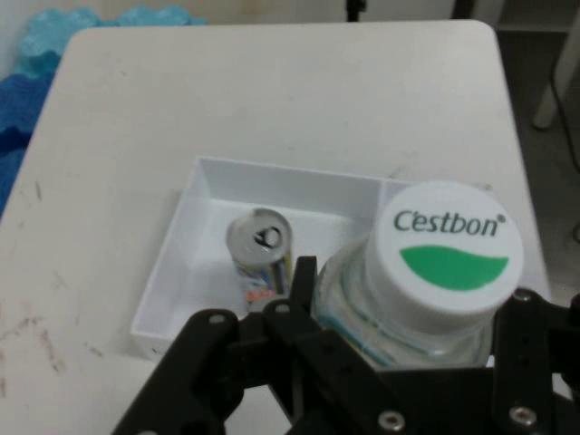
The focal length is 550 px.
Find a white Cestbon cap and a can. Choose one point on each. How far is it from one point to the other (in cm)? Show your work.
White Cestbon cap: at (444, 256), depth ≈ 12.7 cm
Can: at (258, 239), depth ≈ 43.5 cm
Offset in the image plane ≈ 6.2 cm
Depth offset = 43.5 - 12.7 = 30.8 cm
Total distance = sqrt(offset in the image plane^2 + depth offset^2) = sqrt(6.2^2 + 30.8^2) = 31.4 cm
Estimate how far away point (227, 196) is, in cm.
59.4
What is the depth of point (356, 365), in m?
0.108
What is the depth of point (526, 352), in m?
0.114
